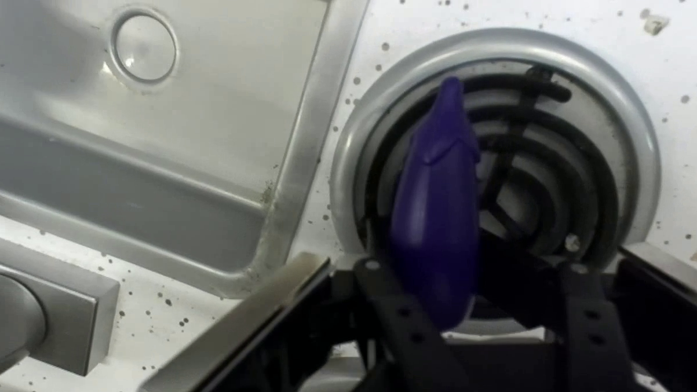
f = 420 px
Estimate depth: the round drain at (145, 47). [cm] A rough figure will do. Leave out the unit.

25

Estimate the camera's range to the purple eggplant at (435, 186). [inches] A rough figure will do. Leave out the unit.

5

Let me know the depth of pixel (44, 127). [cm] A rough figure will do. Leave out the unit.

26

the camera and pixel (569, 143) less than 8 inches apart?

yes

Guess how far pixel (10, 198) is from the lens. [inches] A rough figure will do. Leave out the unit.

8

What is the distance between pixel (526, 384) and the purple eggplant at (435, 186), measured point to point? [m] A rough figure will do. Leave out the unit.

0.07

